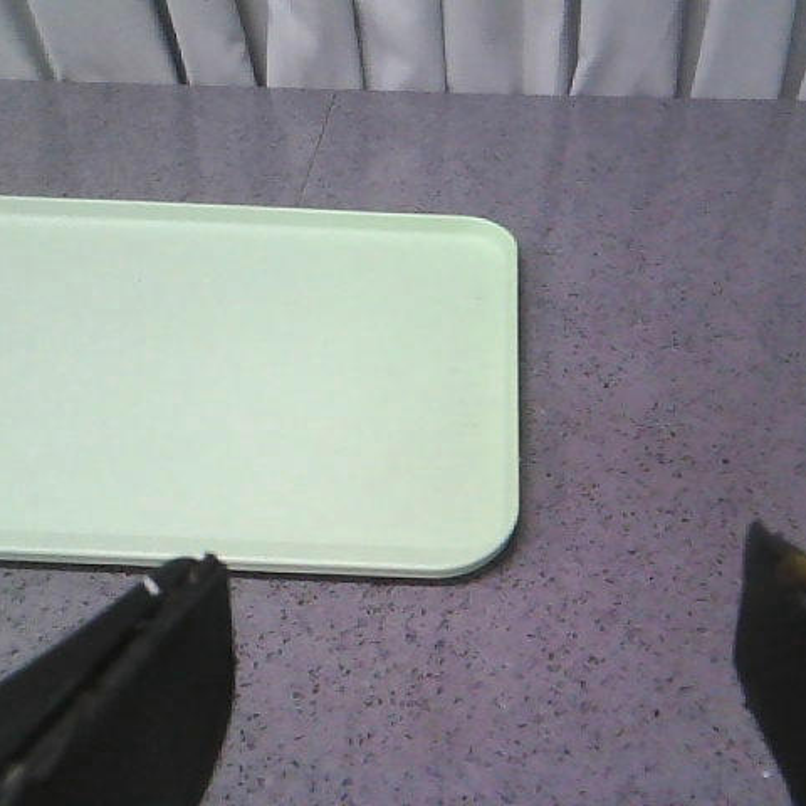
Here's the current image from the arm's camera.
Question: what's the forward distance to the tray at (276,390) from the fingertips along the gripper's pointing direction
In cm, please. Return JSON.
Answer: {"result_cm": 27.9}

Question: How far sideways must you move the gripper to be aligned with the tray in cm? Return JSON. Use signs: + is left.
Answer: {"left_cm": 9.7}

